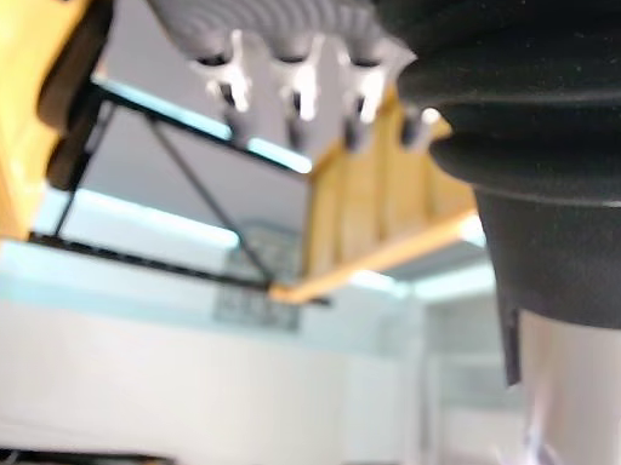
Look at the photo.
does the camera sit more than 10 cm from the point at x=427, y=9
True or false?
false
what's the real distance the point at x=167, y=27 to the point at x=427, y=9
Roughly is fine. Reply in plain English.
distance from the point at x=167, y=27 to the point at x=427, y=9 is roughly 8 cm
Roughly how far is the point at x=567, y=240 from the point at x=542, y=397 in the actual scene? Roughly is fine. Reply in plain English.
distance from the point at x=567, y=240 to the point at x=542, y=397 is roughly 4 cm
Camera distance of the point at x=450, y=92? Roughly is fine. Reply in plain English.
In camera coordinates, the point at x=450, y=92 has a depth of 6 cm.
Please tell me the depth of the point at x=553, y=428 as seen from the camera. Roughly is fine. Reply in plain English.
The point at x=553, y=428 has a depth from the camera of 7 cm.
Compared with the point at x=495, y=224, is the point at x=167, y=27 farther from the camera? True or false?
true
Distance between the point at x=553, y=428 and the point at x=450, y=92 please
Roughly is fine. Reply in plain English.
Measured point to point, the point at x=553, y=428 and the point at x=450, y=92 are 7 cm apart.
